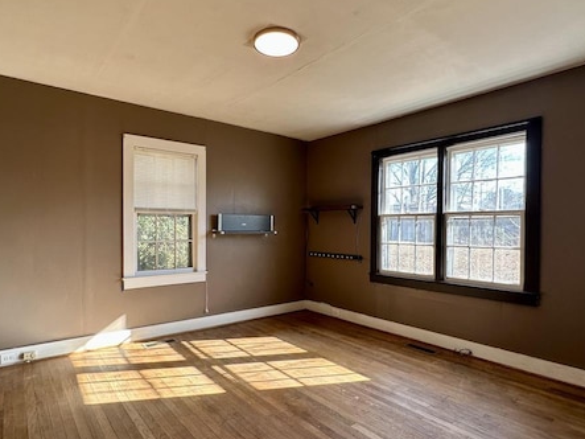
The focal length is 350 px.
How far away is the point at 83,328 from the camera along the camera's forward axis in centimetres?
353

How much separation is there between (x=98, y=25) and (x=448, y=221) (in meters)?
3.67

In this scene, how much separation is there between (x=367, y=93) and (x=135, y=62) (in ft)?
7.25

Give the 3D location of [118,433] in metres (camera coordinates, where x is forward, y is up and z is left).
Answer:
(2.13, -1.37, 1.12)

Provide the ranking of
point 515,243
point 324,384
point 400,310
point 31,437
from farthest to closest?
point 400,310
point 515,243
point 324,384
point 31,437

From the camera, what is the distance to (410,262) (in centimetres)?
431

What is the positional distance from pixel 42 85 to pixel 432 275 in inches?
179

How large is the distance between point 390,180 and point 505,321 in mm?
2051

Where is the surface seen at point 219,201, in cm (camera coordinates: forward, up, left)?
(467, 23, 98)

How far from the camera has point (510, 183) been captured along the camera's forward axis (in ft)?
11.5

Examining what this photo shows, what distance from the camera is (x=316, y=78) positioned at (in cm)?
332

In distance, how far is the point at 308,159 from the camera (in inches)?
224

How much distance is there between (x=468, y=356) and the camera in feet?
11.9

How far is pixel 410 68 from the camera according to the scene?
312 centimetres

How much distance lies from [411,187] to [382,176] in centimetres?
45

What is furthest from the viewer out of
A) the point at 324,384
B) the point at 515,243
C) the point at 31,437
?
the point at 515,243

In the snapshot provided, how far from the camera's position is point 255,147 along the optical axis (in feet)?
16.6

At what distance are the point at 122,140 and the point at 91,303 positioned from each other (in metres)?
1.80

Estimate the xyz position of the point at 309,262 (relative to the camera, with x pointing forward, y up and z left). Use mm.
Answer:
(5585, -698, -262)

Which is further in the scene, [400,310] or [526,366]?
[400,310]

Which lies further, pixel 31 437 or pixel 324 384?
pixel 324 384

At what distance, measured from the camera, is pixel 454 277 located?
12.7 feet

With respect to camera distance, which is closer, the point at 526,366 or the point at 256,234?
the point at 526,366
